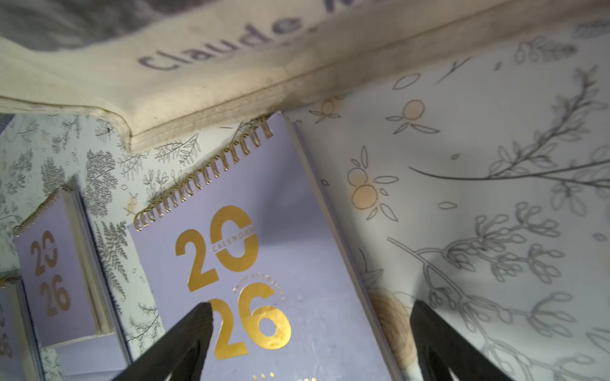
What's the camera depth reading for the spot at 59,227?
about 8.1 in

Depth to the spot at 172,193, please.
about 5.6 in

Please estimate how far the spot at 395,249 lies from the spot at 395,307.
about 1.1 in

